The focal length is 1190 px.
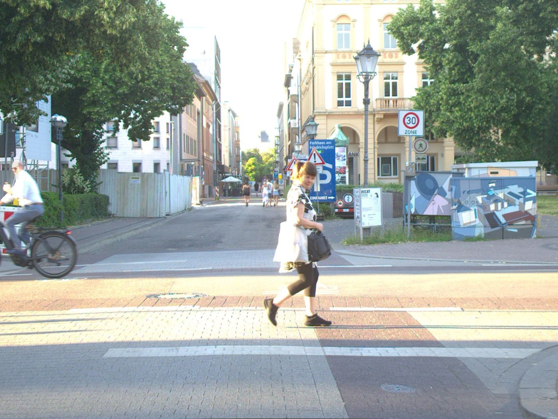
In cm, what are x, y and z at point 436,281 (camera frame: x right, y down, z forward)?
(221, 100, 1671)

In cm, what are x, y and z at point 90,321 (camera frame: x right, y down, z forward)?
(-205, 120, 1296)

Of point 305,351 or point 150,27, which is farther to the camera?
point 150,27

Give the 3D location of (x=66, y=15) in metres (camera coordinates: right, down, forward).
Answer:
(-4.49, -4.06, 25.20)

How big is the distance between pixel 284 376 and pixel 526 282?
7.93 meters

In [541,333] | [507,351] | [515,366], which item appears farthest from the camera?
[541,333]

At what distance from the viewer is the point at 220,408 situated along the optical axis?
807 cm

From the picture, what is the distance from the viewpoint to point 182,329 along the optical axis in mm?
12054

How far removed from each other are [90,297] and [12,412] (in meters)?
7.10

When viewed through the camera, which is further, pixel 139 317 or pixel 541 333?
pixel 139 317

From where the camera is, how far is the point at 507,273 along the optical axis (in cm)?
1794

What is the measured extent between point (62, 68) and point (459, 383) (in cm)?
2452

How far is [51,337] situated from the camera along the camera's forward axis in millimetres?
11808

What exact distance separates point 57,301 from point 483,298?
5295mm

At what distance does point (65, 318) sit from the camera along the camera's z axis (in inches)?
519

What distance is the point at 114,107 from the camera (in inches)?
1859

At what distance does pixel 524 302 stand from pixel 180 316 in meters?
4.38

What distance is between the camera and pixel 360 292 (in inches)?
603

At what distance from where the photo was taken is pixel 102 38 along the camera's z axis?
25.8 meters

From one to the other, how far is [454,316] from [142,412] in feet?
19.6

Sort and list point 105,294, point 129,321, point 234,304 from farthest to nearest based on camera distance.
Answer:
point 105,294 → point 234,304 → point 129,321

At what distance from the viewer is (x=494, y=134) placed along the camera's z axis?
59.7 m

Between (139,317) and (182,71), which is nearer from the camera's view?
(139,317)
